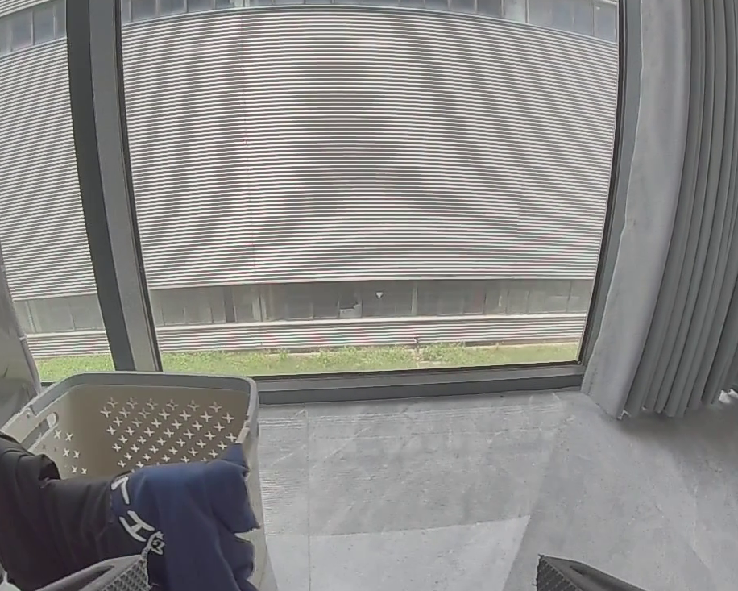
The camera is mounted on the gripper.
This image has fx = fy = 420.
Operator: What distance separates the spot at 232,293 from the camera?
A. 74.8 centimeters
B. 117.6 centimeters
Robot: B.
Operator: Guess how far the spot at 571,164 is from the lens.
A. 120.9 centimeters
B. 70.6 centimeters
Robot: A.
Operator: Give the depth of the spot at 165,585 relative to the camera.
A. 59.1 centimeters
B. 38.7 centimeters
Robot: B.
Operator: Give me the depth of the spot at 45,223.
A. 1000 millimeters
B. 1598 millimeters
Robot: A.
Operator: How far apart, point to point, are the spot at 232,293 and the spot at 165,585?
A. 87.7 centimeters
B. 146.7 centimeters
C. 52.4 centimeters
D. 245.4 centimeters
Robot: A.
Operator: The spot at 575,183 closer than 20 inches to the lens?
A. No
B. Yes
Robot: A.
